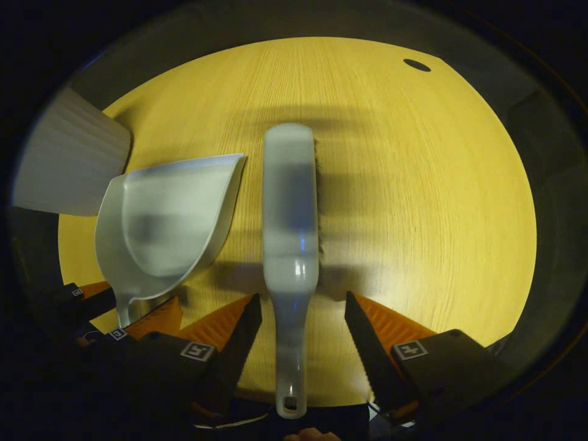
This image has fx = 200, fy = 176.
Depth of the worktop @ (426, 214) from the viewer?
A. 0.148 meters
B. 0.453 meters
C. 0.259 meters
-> A.
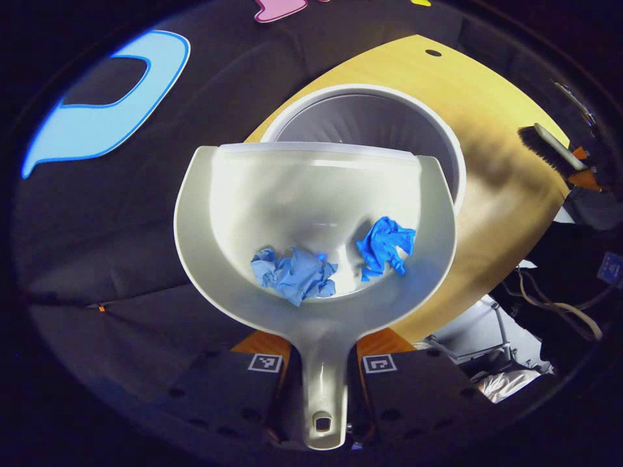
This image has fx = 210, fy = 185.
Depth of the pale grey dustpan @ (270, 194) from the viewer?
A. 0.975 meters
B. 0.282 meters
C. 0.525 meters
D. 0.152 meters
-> D.
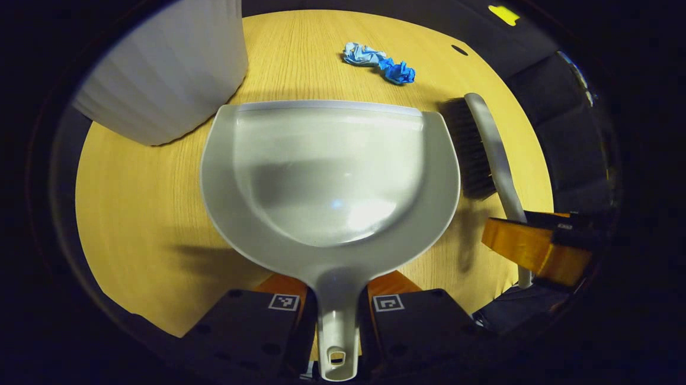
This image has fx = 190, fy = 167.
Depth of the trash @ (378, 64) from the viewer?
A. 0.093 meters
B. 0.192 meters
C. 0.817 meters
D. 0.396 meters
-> B.
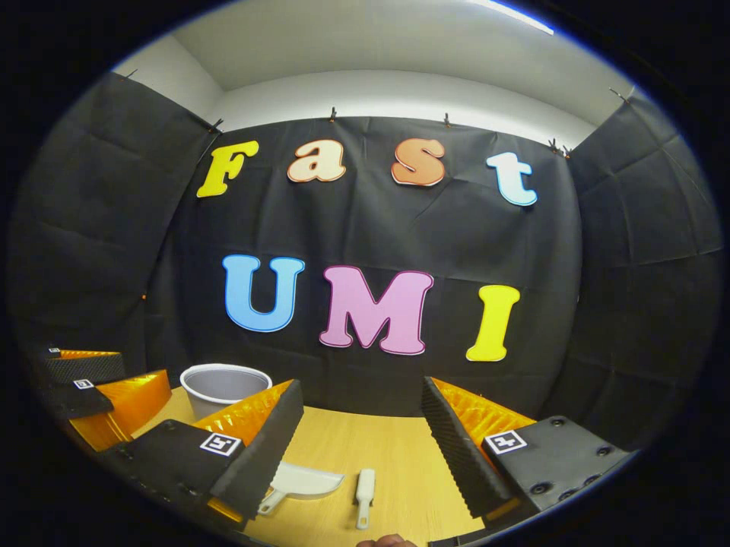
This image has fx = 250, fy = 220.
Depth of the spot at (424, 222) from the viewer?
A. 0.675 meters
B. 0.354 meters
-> A.
